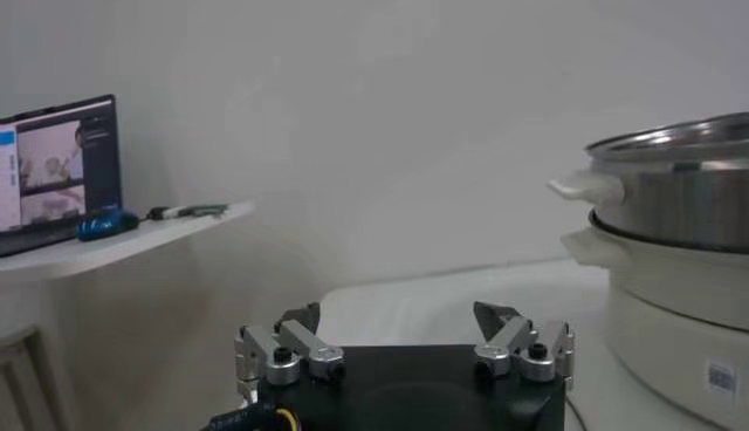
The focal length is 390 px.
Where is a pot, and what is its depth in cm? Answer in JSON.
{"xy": [664, 183], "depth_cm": 27.8}
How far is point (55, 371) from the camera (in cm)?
98.6
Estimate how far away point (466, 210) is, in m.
0.73
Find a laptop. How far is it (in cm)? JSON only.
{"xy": [59, 139], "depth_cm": 74.8}
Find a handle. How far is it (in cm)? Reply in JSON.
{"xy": [593, 187], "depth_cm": 32.8}
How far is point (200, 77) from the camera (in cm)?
77.1
